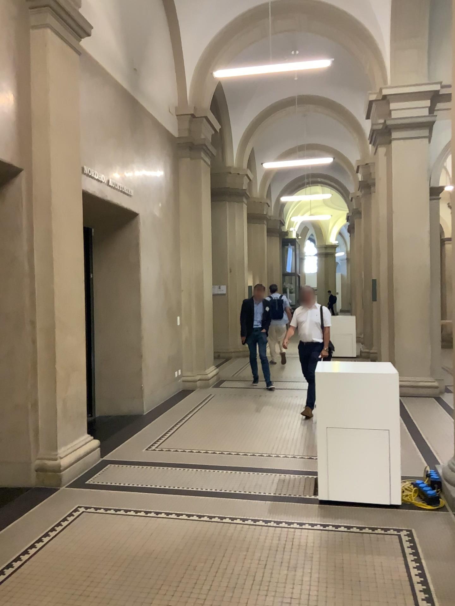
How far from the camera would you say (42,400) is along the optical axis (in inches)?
171

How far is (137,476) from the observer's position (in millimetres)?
4410

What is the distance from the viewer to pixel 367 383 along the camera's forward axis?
12.3ft

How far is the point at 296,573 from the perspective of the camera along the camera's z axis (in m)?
2.90

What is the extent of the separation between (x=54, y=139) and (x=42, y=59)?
27.2 inches

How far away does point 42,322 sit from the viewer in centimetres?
432

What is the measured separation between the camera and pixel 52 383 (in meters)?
4.37

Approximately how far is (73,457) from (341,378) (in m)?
2.57

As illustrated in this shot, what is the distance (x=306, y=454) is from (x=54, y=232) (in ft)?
10.1

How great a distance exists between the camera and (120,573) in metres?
2.92

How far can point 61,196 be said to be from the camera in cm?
445

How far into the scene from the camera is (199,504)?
3.82 meters

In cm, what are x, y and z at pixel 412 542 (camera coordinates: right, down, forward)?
(116, 154, 318)

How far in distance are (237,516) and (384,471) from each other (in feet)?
3.69

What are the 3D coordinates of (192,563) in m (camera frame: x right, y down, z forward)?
(-0.21, 1.59, 3.01)

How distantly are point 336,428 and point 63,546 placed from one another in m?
2.05

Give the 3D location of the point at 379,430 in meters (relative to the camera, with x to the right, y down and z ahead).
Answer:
(1.13, 0.99, 3.74)
